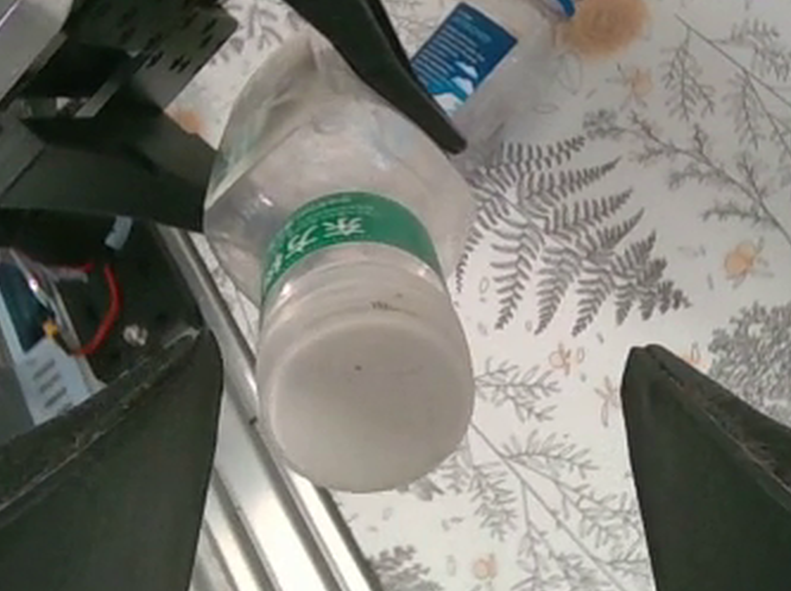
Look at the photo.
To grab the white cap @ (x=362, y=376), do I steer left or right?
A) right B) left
B
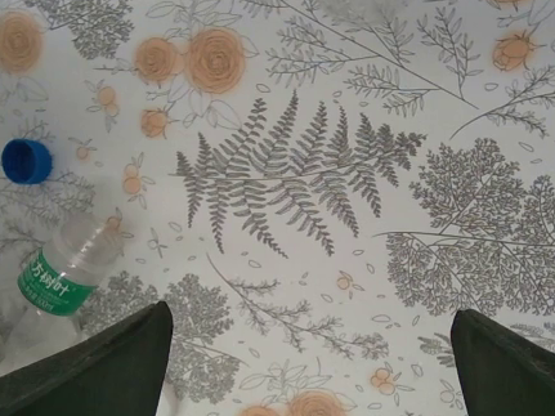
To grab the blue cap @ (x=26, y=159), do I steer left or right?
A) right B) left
B
